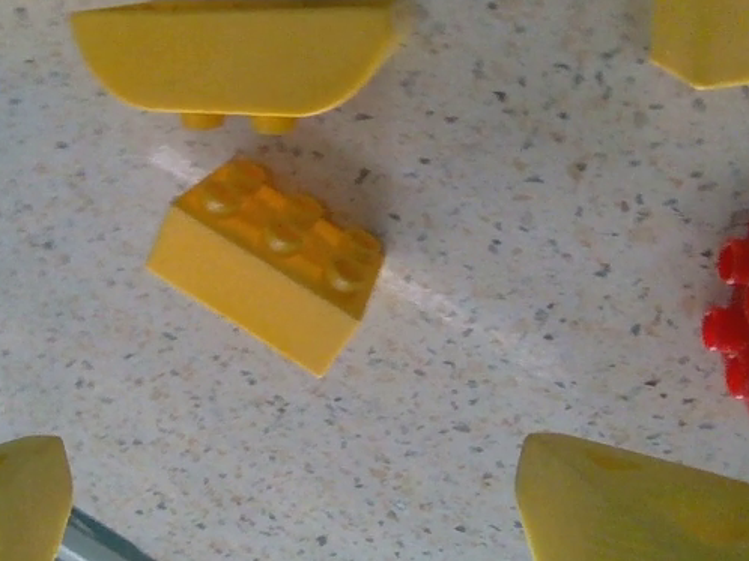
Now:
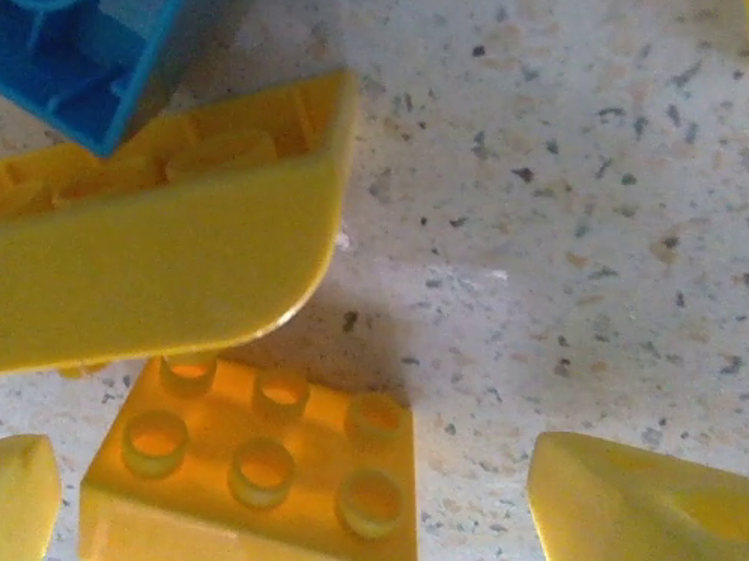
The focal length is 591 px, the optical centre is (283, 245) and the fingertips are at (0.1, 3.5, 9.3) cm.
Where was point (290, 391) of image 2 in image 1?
[308, 213]
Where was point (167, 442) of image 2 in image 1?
[227, 204]
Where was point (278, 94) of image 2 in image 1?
out of view
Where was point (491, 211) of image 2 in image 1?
[474, 116]
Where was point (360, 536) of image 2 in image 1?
[333, 288]
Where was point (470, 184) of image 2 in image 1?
[465, 94]
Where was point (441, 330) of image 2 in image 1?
[421, 197]
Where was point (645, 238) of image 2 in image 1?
[566, 160]
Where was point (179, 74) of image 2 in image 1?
out of view
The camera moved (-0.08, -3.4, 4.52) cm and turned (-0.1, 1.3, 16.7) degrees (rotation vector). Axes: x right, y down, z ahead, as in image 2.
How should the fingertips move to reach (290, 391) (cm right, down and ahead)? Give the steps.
Match in image 1: (308, 213)
Lens distortion: small
With the camera's turn undone = (308, 213) rotated by (0.1, -1.3, -16.7) degrees = (284, 208)
Parallax in y = 208 − 391 = -183 px
Pixels from centre = 208 − 245 = -37 px
Depth = (focal length × move down − pixels from centre × move ahead) / parallax = (591 × (-3.4) − (-37) × 4.52) / (-183) = (-2009.4 − (-167.24)) / (-183) = -1842.16 / (-183) = 10.1 cm
Right of the camera = (x − centre x) × depth / focal length = (290 − 283) × 10.1 / 591 = 0.1 cm
Down from the camera = (y − centre y) × depth / focal length = (391 − 245) × 10.1 / 591 = 2.5 cm
Offset = (right, down, depth) − fingertips = (0.1, 2.5, 10.1) − (0.1, 3.5, 9.3) = (0.0, -1.0, 0.8) cm
Between the fingers? maybe
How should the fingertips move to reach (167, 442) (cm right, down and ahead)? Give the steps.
Match in image 1: (227, 204)
Lens distortion: small
With the camera's turn undone = (227, 204) rotated by (0.1, -1.3, -16.7) degrees = (204, 223)
Parallax in y = 223 − 442 = -219 px
Pixels from centre = 223 − 245 = -22 px
Depth = (focal length × move down − pixels from centre × move ahead) / parallax = (591 × (-3.4) − (-22) × 4.52) / (-219) = (-2009.4 − (-99.44)) / (-219) = -1909.96 / (-219) = 8.7 cm
Right of the camera = (x − centre x) × depth / focal length = (167 − 283) × 8.7 / 591 = -1.7 cm
Down from the camera = (y − centre y) × depth / focal length = (442 − 245) × 8.7 / 591 = 2.9 cm
Offset = (right, down, depth) − fingertips = (-1.7, 2.9, 8.7) − (0.1, 3.5, 9.3) = (-1.8, -0.6, -0.6) cm
Between the fingers? yes
